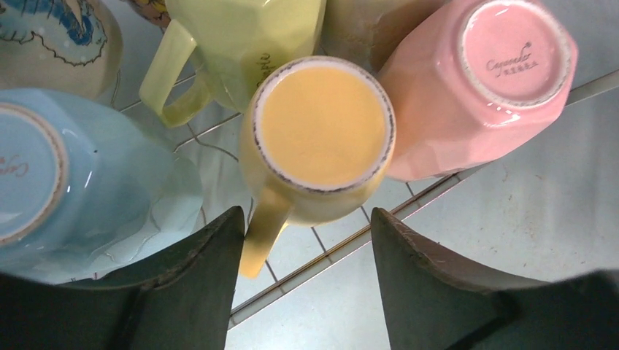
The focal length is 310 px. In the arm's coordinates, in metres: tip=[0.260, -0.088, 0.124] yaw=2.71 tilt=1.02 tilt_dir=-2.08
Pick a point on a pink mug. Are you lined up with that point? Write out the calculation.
Pink mug: pixel (476, 76)
Where the gripper would land if it went straight down: (307, 213)
Offset right in the picture ≈ 0.059 m
Offset up in the picture ≈ 0.051 m
Picture right, in the arm's axes = (cos(yaw), sin(yaw)) = (cos(2.71), sin(2.71)) = (-0.908, 0.418)
Picture up, in the arm's axes = (-sin(yaw), cos(yaw)) = (-0.418, -0.908)
Move = offset right * picture right + offset up * picture up = 0.059 * (-0.908, 0.418) + 0.051 * (-0.418, -0.908) = (-0.075, -0.022) m
Target = tip + move = (0.260, -0.088) + (-0.075, -0.022) = (0.185, -0.110) m
Distance to move = sqrt((-0.075)^2 + (-0.022)^2) = 0.078 m
Lined up (within 0.02 m)? 0.078 >= 0.02, so no
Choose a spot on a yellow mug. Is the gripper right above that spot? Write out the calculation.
Yellow mug: pixel (317, 138)
Where the gripper would land if it went straight down: (307, 213)
Offset right in the picture ≈ -0.001 m
Offset up in the picture ≈ 0.026 m
Picture right, in the arm's axes = (cos(yaw), sin(yaw)) = (cos(2.71), sin(2.71)) = (-0.908, 0.418)
Picture up, in the arm's axes = (-sin(yaw), cos(yaw)) = (-0.418, -0.908)
Move = offset right * picture right + offset up * picture up = -0.001 * (-0.908, 0.418) + 0.026 * (-0.418, -0.908) = (-0.010, -0.024) m
Target = tip + move = (0.260, -0.088) + (-0.010, -0.024) = (0.250, -0.112) m
Distance to move = sqrt((-0.010)^2 + (-0.024)^2) = 0.026 m
Lined up (within 0.02 m)? 0.026 >= 0.02, so no
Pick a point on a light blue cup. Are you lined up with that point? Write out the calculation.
Light blue cup: pixel (101, 192)
Where the gripper would land if it went straight down: (307, 213)
Offset right in the picture ≈ -0.076 m
Offset up in the picture ≈ 0.007 m
Picture right, in the arm's axes = (cos(yaw), sin(yaw)) = (cos(2.71), sin(2.71)) = (-0.908, 0.418)
Picture up, in the arm's axes = (-sin(yaw), cos(yaw)) = (-0.418, -0.908)
Move = offset right * picture right + offset up * picture up = -0.076 * (-0.908, 0.418) + 0.007 * (-0.418, -0.908) = (0.066, -0.038) m
Target = tip + move = (0.260, -0.088) + (0.066, -0.038) = (0.326, -0.126) m
Distance to move = sqrt(0.066^2 + (-0.038)^2) = 0.076 m
Lined up (within 0.02 m)? 0.076 >= 0.02, so no
